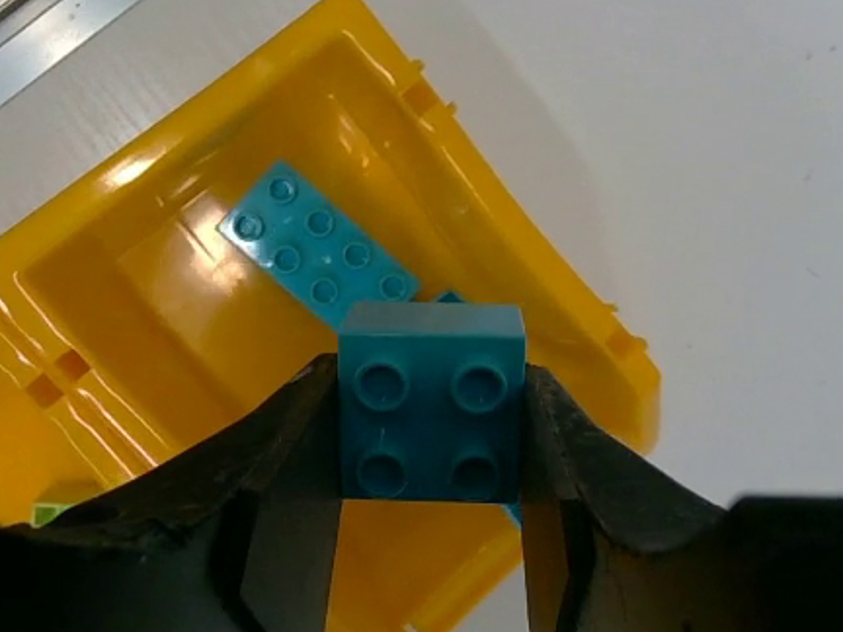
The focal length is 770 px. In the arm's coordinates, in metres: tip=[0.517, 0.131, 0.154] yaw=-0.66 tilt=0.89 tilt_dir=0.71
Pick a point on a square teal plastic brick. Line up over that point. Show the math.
Square teal plastic brick: pixel (434, 393)
Where the gripper would land: (431, 379)
Error right in the picture ≈ -0.004 m
Error up in the picture ≈ 0.000 m
Picture right, in the arm's axes = (cos(yaw), sin(yaw)) = (cos(-0.66), sin(-0.66)) = (0.790, -0.613)
Picture up, in the arm's axes = (-sin(yaw), cos(yaw)) = (0.613, 0.790)
Move = error right * picture right + error up * picture up = -0.004 * (0.790, -0.613) + 0.000 * (0.613, 0.790) = (-0.003, 0.002) m
Goal = tip + move = (0.517, 0.131) + (-0.003, 0.002) = (0.514, 0.133) m
Length of the move = sqrt((-0.003)^2 + 0.002^2) = 0.004 m
Already lined up (within 0.02 m)? 0.004 < 0.02, so yes
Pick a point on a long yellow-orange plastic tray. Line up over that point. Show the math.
Long yellow-orange plastic tray: pixel (492, 250)
Where the gripper would land: (431, 379)
Error right in the picture ≈ 0.031 m
Error up in the picture ≈ 0.028 m
Picture right, in the arm's axes = (cos(yaw), sin(yaw)) = (cos(-0.66), sin(-0.66)) = (0.790, -0.613)
Picture up, in the arm's axes = (-sin(yaw), cos(yaw)) = (0.613, 0.790)
Move = error right * picture right + error up * picture up = 0.031 * (0.790, -0.613) + 0.028 * (0.613, 0.790) = (0.042, 0.003) m
Goal = tip + move = (0.517, 0.131) + (0.042, 0.003) = (0.559, 0.134) m
Length of the move = sqrt(0.042^2 + 0.003^2) = 0.042 m
Already lined up (within 0.02 m)? 0.042 >= 0.02, so no
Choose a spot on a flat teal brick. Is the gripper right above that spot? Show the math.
Flat teal brick: pixel (317, 237)
Where the gripper would land: (431, 379)
Error right in the picture ≈ -0.017 m
Error up in the picture ≈ 0.033 m
Picture right, in the arm's axes = (cos(yaw), sin(yaw)) = (cos(-0.66), sin(-0.66)) = (0.790, -0.613)
Picture up, in the arm's axes = (-sin(yaw), cos(yaw)) = (0.613, 0.790)
Move = error right * picture right + error up * picture up = -0.017 * (0.790, -0.613) + 0.033 * (0.613, 0.790) = (0.007, 0.036) m
Goal = tip + move = (0.517, 0.131) + (0.007, 0.036) = (0.524, 0.167) m
Length of the move = sqrt(0.007^2 + 0.036^2) = 0.037 m
Lined up (within 0.02 m)? 0.037 >= 0.02, so no
